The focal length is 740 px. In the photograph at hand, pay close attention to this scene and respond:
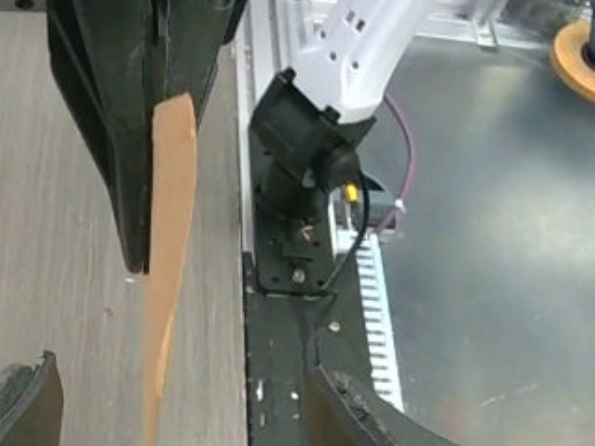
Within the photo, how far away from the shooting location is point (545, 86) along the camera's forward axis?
0.889 meters

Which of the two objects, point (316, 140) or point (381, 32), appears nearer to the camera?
point (381, 32)

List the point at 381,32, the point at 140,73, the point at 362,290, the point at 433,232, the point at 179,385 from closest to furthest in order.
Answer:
the point at 140,73, the point at 381,32, the point at 179,385, the point at 362,290, the point at 433,232

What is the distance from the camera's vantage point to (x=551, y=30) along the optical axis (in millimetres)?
933

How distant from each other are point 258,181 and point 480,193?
0.755 ft

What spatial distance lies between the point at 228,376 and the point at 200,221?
15.2 centimetres

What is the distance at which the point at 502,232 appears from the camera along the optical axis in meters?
0.743

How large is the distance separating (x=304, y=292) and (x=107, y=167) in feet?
1.434

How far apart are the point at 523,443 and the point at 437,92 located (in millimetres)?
392

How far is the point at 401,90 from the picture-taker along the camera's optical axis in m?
0.825

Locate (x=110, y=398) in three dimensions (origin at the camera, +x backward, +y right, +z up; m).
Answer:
(-0.542, -0.143, -0.135)

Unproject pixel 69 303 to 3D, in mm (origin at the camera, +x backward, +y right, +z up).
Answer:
(-579, -186, -65)

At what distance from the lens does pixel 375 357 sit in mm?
625

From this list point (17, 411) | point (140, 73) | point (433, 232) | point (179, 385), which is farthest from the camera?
point (433, 232)

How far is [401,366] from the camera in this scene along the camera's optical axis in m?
0.627

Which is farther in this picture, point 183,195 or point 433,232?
point 433,232

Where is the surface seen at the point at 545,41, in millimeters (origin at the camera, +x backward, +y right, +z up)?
(-930, 288, 210)

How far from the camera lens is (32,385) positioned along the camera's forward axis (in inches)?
4.68

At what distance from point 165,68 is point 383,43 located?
36.8cm

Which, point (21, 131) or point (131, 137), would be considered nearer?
point (131, 137)

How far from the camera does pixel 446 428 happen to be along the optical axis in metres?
0.604

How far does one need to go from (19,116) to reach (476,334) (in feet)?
1.522

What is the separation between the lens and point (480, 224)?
0.741 m
